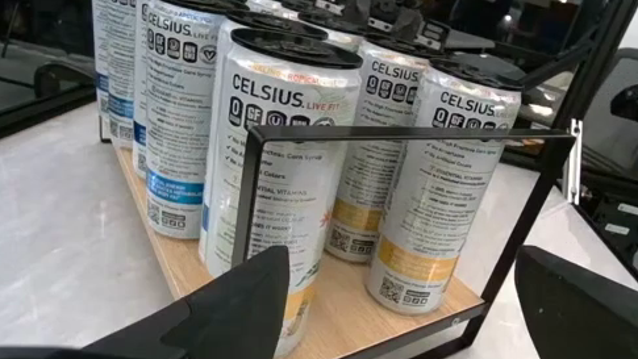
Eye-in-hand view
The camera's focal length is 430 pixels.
Along the camera's viewing axis, the spot at 217,297 is 8 cm out.
Along the camera's viewing axis, the spot at 608,50 is 63 cm out.
Along the camera's viewing axis, the spot at 65,53 is 303 cm out.
Along the camera's viewing axis, the spot at 40,91 is 62 cm out.
Along the camera's viewing axis, the spot at 374,196 is 29 cm out.
